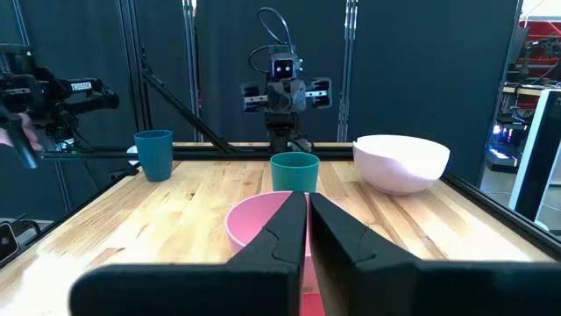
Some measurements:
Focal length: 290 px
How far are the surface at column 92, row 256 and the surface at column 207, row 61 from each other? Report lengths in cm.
162.3
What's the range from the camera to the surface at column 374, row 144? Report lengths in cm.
66.0
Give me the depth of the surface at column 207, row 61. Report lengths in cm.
180.6
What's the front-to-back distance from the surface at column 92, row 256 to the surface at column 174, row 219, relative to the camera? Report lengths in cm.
9.5
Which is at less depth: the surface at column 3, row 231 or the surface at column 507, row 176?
surface at column 3, row 231
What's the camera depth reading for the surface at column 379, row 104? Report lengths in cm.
178.1
